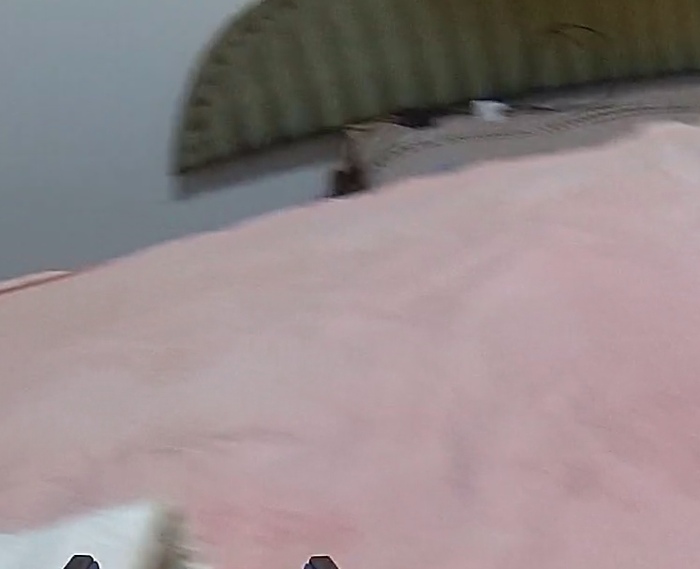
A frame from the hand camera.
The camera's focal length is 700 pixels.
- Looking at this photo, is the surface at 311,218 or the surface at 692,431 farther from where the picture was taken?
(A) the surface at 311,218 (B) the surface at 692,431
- A
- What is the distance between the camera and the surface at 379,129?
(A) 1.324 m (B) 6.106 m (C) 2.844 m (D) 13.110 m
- A
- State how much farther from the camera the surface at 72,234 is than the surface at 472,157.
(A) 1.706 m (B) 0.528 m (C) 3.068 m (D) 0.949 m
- B
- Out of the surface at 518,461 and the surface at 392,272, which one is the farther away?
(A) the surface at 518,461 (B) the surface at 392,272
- B
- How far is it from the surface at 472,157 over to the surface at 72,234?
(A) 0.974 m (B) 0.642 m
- A
